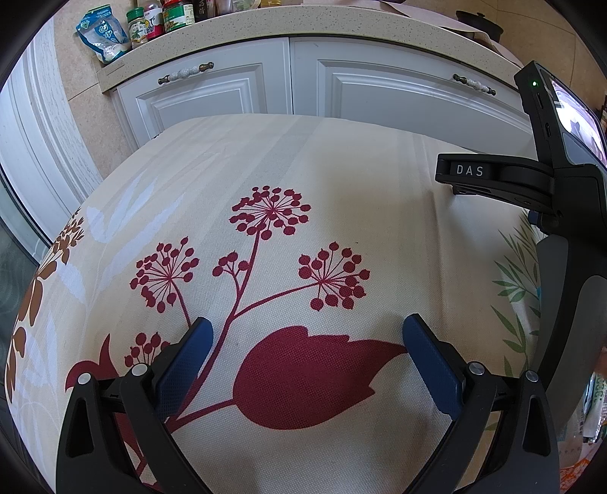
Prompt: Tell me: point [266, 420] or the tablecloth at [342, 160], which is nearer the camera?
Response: point [266, 420]

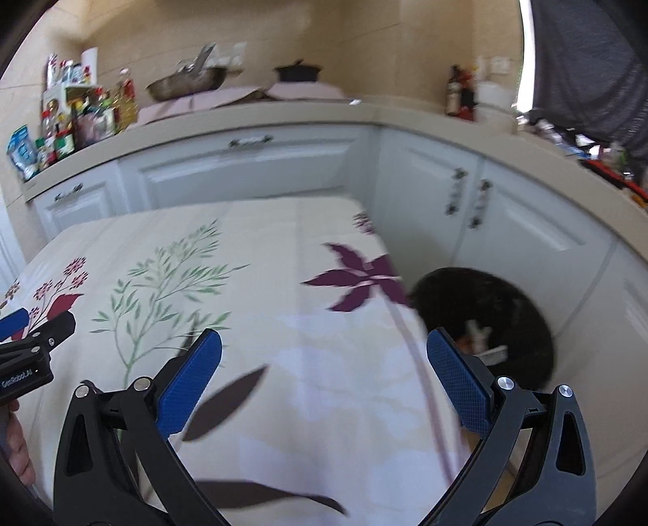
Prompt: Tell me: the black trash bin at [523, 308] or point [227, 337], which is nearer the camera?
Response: point [227, 337]

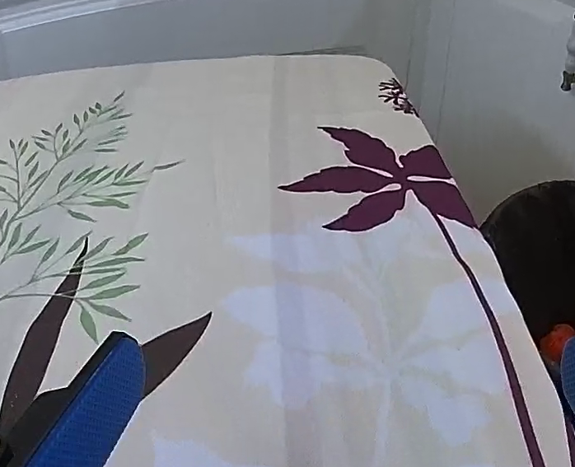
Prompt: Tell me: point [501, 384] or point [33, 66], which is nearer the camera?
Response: point [501, 384]

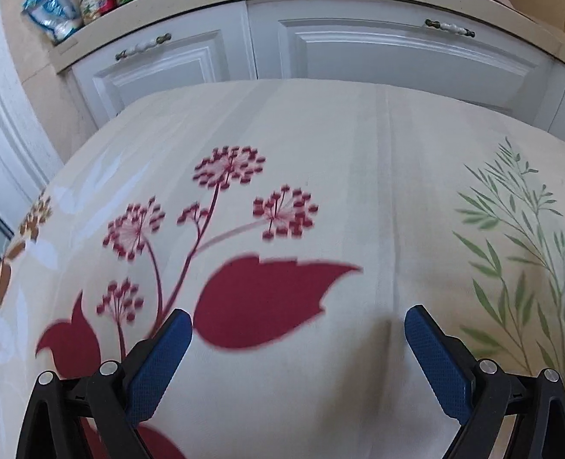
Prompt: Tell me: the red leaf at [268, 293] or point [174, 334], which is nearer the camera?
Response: point [174, 334]

